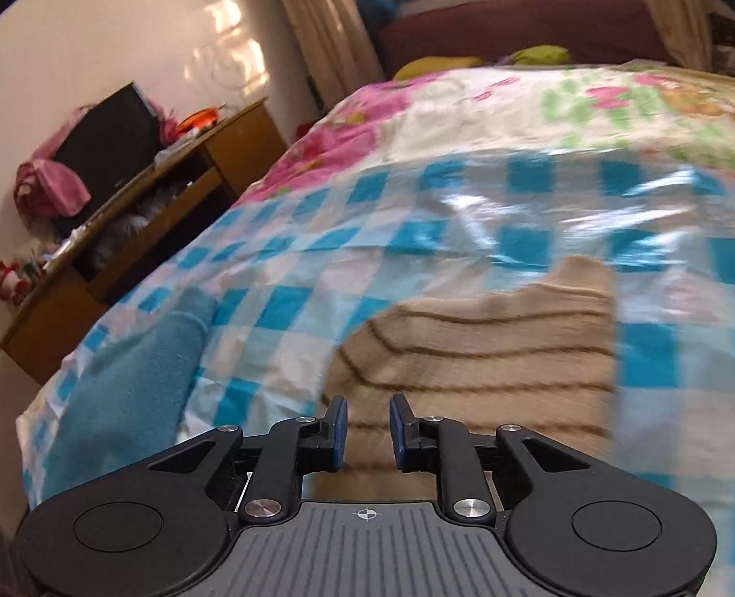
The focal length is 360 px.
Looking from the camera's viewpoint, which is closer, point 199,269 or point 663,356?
point 663,356

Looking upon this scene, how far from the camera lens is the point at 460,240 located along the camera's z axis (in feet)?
1.143

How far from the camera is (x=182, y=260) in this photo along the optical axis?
618mm

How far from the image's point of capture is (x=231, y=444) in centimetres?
7.6

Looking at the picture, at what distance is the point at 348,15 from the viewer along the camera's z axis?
1.653 metres

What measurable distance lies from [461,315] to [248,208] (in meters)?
0.563

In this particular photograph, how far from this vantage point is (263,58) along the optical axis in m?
1.793

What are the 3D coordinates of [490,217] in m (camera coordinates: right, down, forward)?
(0.131, -0.087, 0.358)

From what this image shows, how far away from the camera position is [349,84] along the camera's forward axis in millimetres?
1923

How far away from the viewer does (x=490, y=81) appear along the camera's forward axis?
29.93 inches

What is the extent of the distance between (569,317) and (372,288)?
198 millimetres

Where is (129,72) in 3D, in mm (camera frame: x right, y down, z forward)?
(-1143, -1114, 1173)

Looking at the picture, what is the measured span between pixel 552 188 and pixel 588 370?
25.0 cm

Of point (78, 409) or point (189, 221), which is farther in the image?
point (189, 221)

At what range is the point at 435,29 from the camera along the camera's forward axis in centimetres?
159.4

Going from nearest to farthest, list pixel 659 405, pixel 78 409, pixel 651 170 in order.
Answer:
pixel 659 405 → pixel 651 170 → pixel 78 409

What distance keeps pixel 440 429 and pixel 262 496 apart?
0.050 meters
